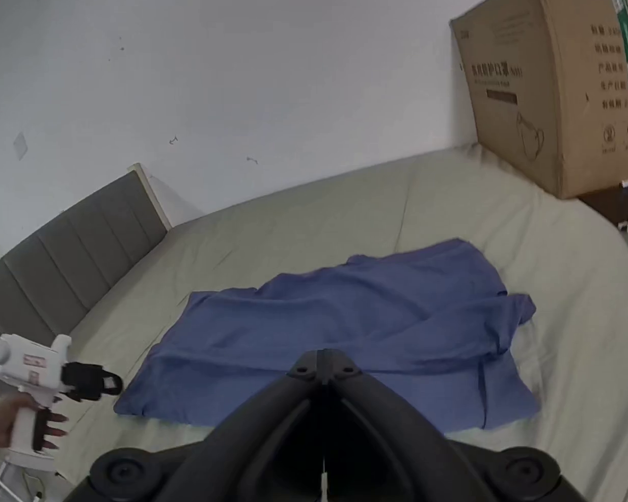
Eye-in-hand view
closest to cam between the point at (313, 260) and the point at (280, 28)? Reply in plain English.

Looking at the point at (313, 260) and the point at (280, 28), the camera sits closer to the point at (313, 260).

If I'm looking through this camera, how far away is the point at (307, 207)? Roughly is fine. Reply in plain English.

In this image, the depth of the point at (307, 207) is roughly 918 mm.

What's the distance from my viewpoint to the point at (472, 381)? Roughly is fine. Reply in plain English.

Relative to the camera, the point at (472, 381) sits at a depth of 276 mm.

From this vantage point, how far off is the point at (219, 391)? Roughly is fine. Reply in plain English.

From the viewpoint of this photo, the point at (219, 391) is 399 mm away.

Estimate the true distance between the point at (379, 160) and the point at (280, 28). Roughly is fine. Reply in plain English.

The distance separating the point at (379, 160) and the point at (280, 28) is roughly 657 mm.

